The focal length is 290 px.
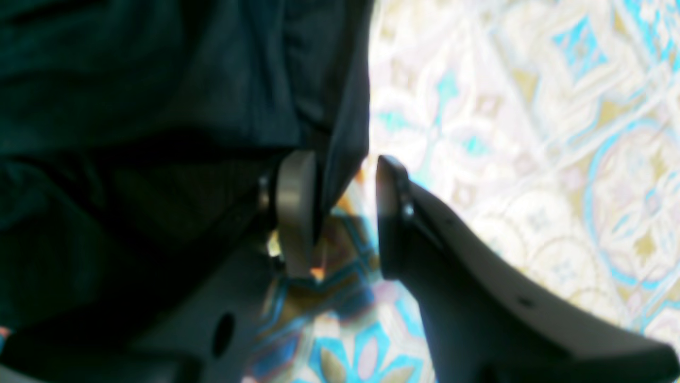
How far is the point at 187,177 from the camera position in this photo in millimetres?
114

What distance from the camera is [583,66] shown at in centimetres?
14.7

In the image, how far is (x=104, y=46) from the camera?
110 mm

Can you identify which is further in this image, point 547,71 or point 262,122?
point 547,71

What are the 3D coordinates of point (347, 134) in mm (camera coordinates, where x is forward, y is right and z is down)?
(121, 3, -24)

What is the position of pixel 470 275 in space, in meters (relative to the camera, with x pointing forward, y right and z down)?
(0.060, 0.027, 0.017)

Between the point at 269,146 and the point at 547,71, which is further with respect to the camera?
the point at 547,71

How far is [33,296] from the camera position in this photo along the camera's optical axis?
0.346 ft

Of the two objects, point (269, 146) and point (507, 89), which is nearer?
point (269, 146)

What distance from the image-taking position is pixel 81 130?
0.108m

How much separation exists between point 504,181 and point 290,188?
0.108 meters

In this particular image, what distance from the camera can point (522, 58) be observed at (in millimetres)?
144

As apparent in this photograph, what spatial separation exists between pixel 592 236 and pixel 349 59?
5.79 inches

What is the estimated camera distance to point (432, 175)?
0.448 feet

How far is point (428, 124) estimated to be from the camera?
13.7 centimetres

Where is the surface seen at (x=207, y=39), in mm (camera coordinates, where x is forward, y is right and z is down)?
(113, -52, -59)

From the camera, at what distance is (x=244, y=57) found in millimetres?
115

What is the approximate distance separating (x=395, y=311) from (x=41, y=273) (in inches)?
5.53

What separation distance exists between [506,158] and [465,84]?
0.134 ft

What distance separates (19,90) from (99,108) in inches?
1.15
